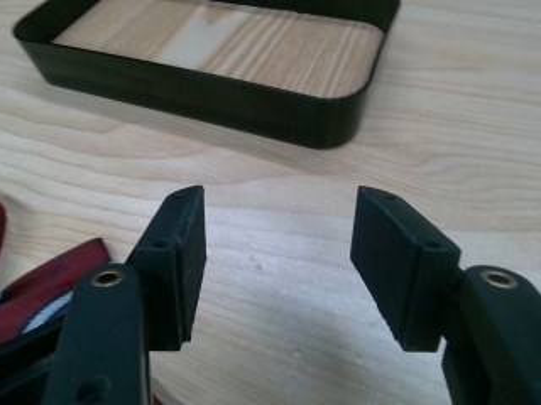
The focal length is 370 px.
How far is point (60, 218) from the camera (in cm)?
16.4
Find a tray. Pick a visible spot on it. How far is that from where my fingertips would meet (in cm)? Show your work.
Where the fingertips would meet: pixel (278, 223), depth ≈ 11.2 cm
Tray: pixel (308, 118), depth ≈ 15.7 cm
Forward = object depth − fingertip depth = 15.7 − 11.2 = 4.5 cm
Right of the fingertips ≈ 1.6 cm
Down from the fingertips ≈ -4.2 cm
Total distance = √(forward² + right² + down²) = √(4.5² + 1.6² + (-4.2)²) = 6.4 cm
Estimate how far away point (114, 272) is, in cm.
6.9
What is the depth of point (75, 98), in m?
0.211
